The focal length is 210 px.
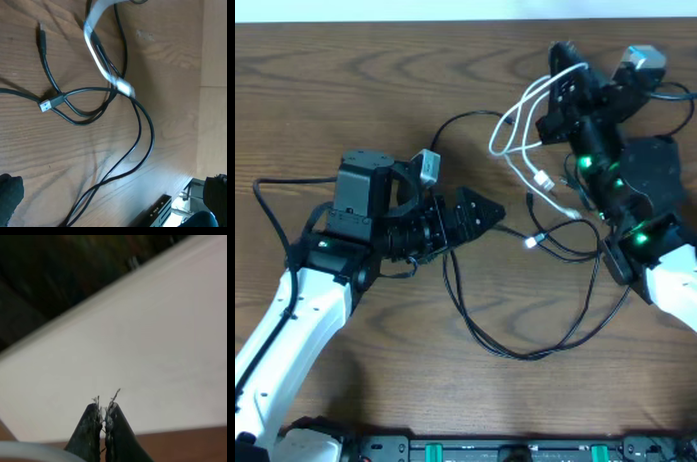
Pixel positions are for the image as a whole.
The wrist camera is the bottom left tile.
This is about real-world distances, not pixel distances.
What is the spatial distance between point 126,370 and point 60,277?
1165mm

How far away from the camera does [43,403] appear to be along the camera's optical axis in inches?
26.29

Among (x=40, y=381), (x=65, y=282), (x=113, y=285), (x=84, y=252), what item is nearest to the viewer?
(x=113, y=285)

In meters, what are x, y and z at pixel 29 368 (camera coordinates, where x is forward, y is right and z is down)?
(0.609, -0.258, 0.063)

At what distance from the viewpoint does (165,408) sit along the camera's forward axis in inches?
19.49

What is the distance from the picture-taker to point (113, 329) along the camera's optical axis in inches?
17.42

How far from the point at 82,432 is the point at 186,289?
0.347m

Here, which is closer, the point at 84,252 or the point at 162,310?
the point at 162,310

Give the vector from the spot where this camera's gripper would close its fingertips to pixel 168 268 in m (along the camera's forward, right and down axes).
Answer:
(0.256, 0.099, -0.170)

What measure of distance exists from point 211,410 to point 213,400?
0.029 meters

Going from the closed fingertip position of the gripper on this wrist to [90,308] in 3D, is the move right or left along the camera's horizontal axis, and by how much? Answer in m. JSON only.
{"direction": "left", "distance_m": 0.043}

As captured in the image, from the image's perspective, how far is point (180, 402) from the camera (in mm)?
474

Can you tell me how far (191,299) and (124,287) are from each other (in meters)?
0.124

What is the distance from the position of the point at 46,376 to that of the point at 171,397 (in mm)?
352

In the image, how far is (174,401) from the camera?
1.569 feet

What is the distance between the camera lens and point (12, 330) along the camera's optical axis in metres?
0.688

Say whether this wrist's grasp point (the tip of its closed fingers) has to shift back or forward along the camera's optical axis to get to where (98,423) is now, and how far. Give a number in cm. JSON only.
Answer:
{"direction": "back", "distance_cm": 2.2}

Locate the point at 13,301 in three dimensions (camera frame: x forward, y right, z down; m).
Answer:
(0.638, -0.326, -0.154)

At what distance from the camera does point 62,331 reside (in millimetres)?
496

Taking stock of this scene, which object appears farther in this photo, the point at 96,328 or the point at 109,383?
the point at 109,383

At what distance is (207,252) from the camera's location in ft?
1.061

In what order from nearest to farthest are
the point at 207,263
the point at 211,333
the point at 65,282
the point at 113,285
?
1. the point at 207,263
2. the point at 211,333
3. the point at 113,285
4. the point at 65,282

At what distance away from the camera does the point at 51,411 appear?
2.210 ft

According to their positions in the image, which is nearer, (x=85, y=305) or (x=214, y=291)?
(x=214, y=291)

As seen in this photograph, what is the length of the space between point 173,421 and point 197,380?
136 mm

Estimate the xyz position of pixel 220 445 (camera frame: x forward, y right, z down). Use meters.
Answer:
(0.429, 0.216, 0.196)

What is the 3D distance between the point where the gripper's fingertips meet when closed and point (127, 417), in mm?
488
